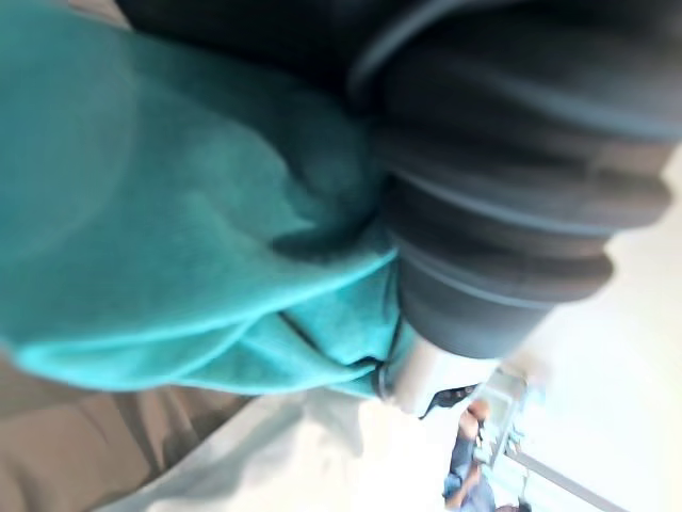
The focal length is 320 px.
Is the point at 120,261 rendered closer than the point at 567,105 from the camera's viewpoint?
No

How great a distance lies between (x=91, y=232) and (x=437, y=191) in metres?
0.089

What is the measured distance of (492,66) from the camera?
0.065 metres

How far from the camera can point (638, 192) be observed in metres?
0.073

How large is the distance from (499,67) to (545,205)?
0.030 metres

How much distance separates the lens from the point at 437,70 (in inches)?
2.82

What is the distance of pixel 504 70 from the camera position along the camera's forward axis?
0.210ft

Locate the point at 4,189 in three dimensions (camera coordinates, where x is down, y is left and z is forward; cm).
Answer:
(-1.9, 8.6, 7.9)

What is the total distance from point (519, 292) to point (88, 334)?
0.106 meters

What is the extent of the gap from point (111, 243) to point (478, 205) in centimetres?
9.3

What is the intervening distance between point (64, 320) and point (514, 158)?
111 mm

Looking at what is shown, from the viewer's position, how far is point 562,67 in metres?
0.060

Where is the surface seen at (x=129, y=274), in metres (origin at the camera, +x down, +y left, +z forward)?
(0.002, 0.056, 0.083)

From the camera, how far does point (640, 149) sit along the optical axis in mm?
69

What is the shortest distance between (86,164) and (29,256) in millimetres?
27

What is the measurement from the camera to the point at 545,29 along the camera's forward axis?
2.39 inches

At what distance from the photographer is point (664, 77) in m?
0.059

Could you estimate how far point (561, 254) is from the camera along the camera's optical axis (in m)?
0.081

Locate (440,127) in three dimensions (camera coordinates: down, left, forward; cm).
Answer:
(-3.3, -2.1, 7.6)
